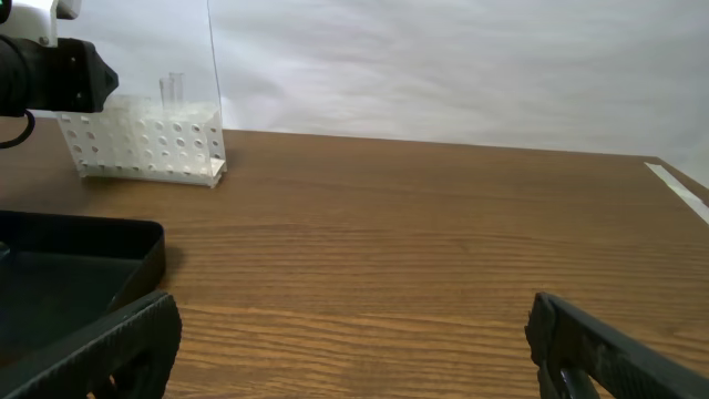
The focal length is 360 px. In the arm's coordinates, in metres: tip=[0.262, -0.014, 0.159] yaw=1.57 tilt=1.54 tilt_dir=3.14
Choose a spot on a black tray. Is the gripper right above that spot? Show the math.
Black tray: at (82, 264)
Spot straight below the gripper: below the image
Offset right in the image ~ -0.246 m
Offset up in the image ~ 0.185 m
Image right, in the arm's axes = (cos(yaw), sin(yaw)) = (cos(1.57), sin(1.57)) = (0.001, 1.000)
Image up, in the arm's axes = (-sin(yaw), cos(yaw)) = (-1.000, 0.001)
Move = offset right * image right + offset up * image up = -0.246 * (0.001, 1.000) + 0.185 * (-1.000, 0.001) = (-0.185, -0.246) m
Target = tip + move = (0.262, -0.014) + (-0.185, -0.246) = (0.077, -0.260) m
Length of the move = sqrt((-0.185)**2 + (-0.246)**2) = 0.308 m
Lined up (within 0.02 m)? 0.308 >= 0.02, so no
